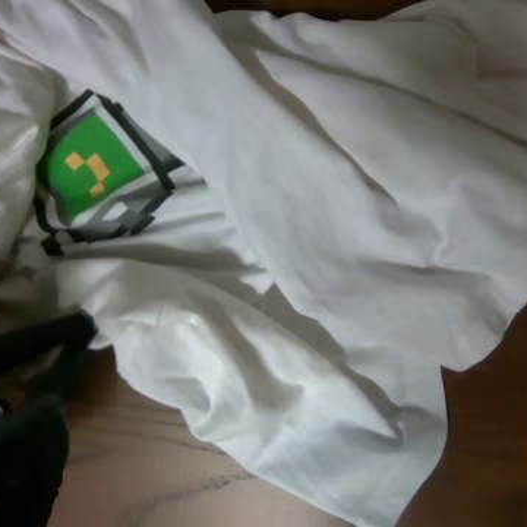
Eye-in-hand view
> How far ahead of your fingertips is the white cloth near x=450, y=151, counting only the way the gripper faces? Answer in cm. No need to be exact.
Roughly 18 centimetres ahead of the tips.
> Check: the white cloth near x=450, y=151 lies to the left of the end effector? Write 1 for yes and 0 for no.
0
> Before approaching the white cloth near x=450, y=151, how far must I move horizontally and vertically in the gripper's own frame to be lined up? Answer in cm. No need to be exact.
You'd move 8 centimetres to the right and 2 centimetres up.
